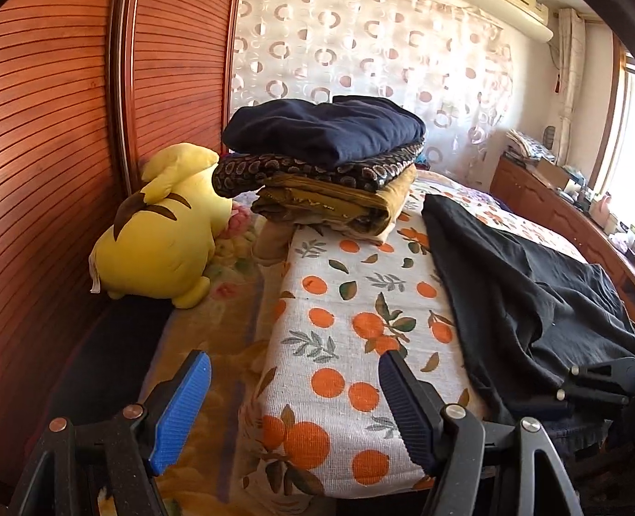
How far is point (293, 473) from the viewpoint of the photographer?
0.115m

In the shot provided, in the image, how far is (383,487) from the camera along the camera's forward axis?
110 mm

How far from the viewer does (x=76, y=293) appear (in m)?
0.406

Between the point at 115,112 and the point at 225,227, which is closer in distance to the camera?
the point at 115,112

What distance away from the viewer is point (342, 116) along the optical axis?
296 millimetres

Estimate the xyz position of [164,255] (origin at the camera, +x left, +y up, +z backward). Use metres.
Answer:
(0.241, 0.007, -0.406)

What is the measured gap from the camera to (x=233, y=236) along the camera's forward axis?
0.666 m

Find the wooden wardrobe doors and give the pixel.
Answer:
(25,182)

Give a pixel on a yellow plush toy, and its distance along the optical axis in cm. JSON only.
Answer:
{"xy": [159, 247], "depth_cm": 39.9}

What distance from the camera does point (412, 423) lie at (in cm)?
7.2

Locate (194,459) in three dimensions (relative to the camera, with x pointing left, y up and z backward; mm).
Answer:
(150, -250, -265)

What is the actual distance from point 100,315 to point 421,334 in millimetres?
579

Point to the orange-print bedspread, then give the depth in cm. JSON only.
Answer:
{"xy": [347, 316], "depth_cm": 20.6}

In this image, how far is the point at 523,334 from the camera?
7.91 inches

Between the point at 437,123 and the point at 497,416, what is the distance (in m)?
2.220

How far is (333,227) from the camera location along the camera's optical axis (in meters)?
0.294

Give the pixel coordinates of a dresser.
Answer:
(577,219)

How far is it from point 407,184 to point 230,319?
359 millimetres

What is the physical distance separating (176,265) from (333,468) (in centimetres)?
40.4

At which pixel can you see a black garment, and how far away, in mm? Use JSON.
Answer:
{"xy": [527, 297], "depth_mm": 224}

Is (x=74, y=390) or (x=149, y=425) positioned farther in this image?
(x=74, y=390)

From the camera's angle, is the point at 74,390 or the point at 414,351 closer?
the point at 414,351
